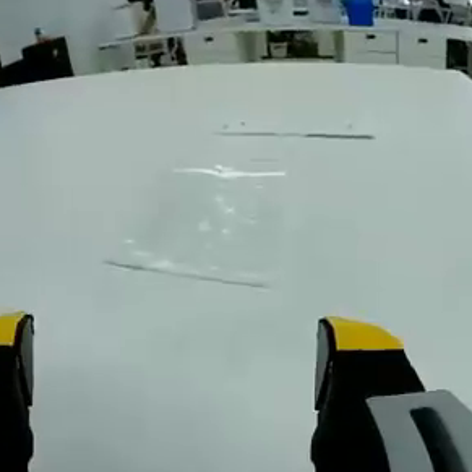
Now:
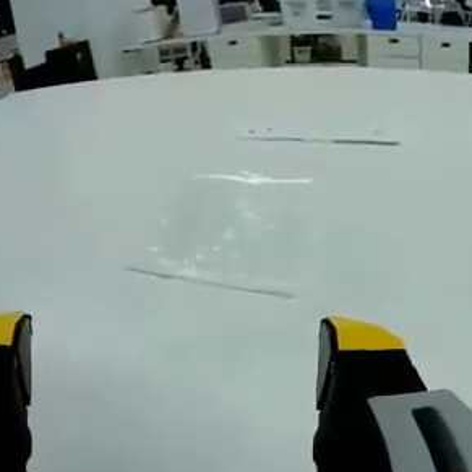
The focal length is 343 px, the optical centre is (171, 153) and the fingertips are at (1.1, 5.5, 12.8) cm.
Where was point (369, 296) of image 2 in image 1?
[346, 287]
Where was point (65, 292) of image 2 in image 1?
[48, 285]
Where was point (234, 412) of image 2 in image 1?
[219, 403]
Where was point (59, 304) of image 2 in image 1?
[44, 297]
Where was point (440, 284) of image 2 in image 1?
[419, 275]
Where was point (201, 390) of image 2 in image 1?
[185, 381]
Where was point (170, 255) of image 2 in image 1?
[146, 248]
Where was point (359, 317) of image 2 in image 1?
[355, 316]
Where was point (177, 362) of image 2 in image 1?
[158, 354]
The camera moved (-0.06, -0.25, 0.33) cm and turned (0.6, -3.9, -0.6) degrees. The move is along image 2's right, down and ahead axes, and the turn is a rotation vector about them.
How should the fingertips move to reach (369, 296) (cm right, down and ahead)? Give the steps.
Same point in image 1: (346, 287)
Lens distortion: too large to triangulate
Depth by eye ≈ 24.8 cm
Right of the camera ≈ 17.5 cm
Down from the camera ≈ 12.6 cm
From the fingertips = (right, down, depth) - fingertips = (17.5, 12.6, 24.8) - (1.1, 5.5, 12.8) = (16.4, 7.1, 12.0) cm
Is that point where the fingertips would close? no
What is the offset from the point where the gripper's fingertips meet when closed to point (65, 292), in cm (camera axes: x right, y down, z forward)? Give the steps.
Same point in image 1: (48, 285)
Lens distortion: too large to triangulate
Depth by eye ≈ 32.2 cm
Right of the camera ≈ -11.0 cm
Down from the camera ≈ 14.4 cm
From the fingertips = (right, down, depth) - fingertips = (-11.0, 14.4, 32.2) - (1.1, 5.5, 12.8) = (-12.1, 8.9, 19.4) cm
Is that point where the fingertips would close? no
